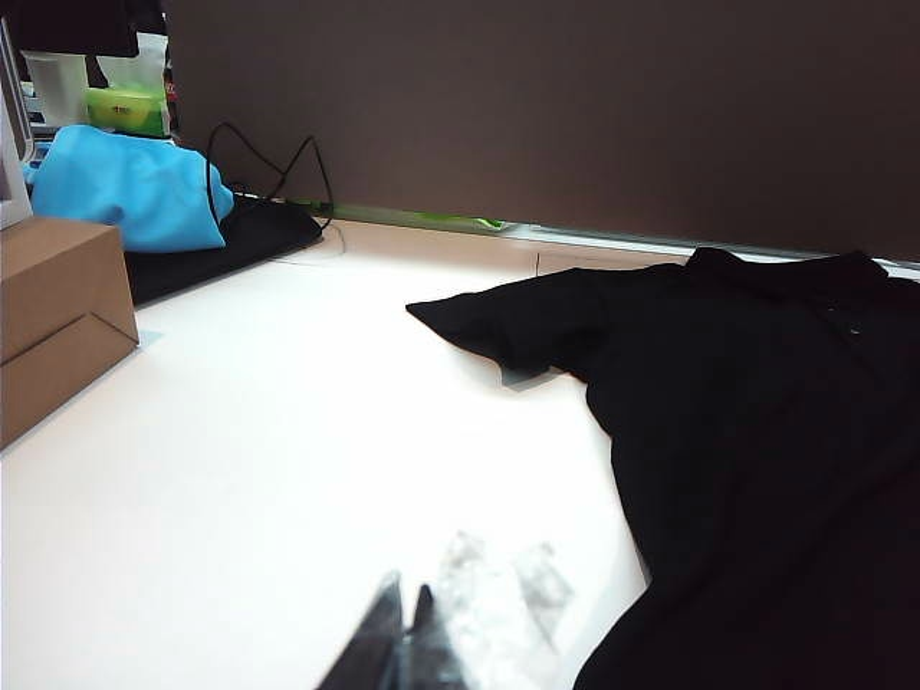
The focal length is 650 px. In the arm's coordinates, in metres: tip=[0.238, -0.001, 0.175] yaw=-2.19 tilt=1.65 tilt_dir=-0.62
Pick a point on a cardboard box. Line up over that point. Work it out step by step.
Cardboard box: at (56, 325)
Going straight down, the gripper lands: below the image
Offset right in the image ~ -0.235 m
Offset up in the image ~ 0.287 m
Image right, in the arm's axes = (cos(yaw), sin(yaw)) = (cos(-2.19), sin(-2.19)) = (-0.580, -0.814)
Image up, in the arm's axes = (-sin(yaw), cos(yaw)) = (0.814, -0.580)
Move = offset right * image right + offset up * image up = -0.235 * (-0.580, -0.814) + 0.287 * (0.814, -0.580) = (0.370, 0.025) m
Goal = tip + move = (0.238, -0.001) + (0.370, 0.025) = (0.608, 0.024) m
Distance to move = sqrt(0.370**2 + 0.025**2) = 0.371 m
Lined up before moving (within 0.02 m)? 0.371 >= 0.02, so no
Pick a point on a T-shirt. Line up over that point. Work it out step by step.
T-shirt: at (761, 476)
Going straight down, the gripper lands: below the image
Offset right in the image ~ 0.175 m
Offset up in the image ~ 0.232 m
Image right, in the arm's axes = (cos(yaw), sin(yaw)) = (cos(-2.19), sin(-2.19)) = (-0.580, -0.814)
Image up, in the arm's axes = (-sin(yaw), cos(yaw)) = (0.814, -0.580)
Move = offset right * image right + offset up * image up = 0.175 * (-0.580, -0.814) + 0.232 * (0.814, -0.580) = (0.087, -0.277) m
Goal = tip + move = (0.238, -0.001) + (0.087, -0.277) = (0.325, -0.278) m
Distance to move = sqrt(0.087**2 + (-0.277)**2) = 0.290 m
Lined up before moving (within 0.02 m)? 0.290 >= 0.02, so no
